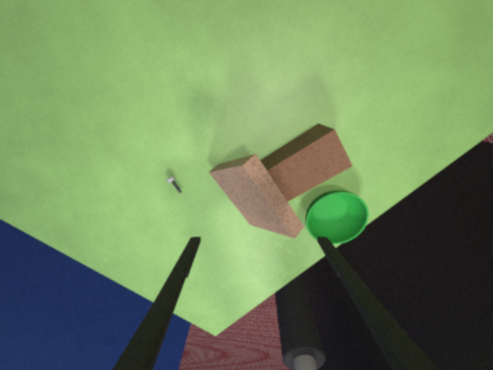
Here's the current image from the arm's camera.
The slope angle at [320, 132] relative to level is 90 deg.
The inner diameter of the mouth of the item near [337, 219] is 77 millimetres.
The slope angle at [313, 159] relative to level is 0 deg.
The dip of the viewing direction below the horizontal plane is 67 deg.
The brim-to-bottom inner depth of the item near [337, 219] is 27 millimetres.
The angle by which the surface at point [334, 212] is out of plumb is 90 deg.
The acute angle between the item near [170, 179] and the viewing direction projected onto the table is 32 deg.
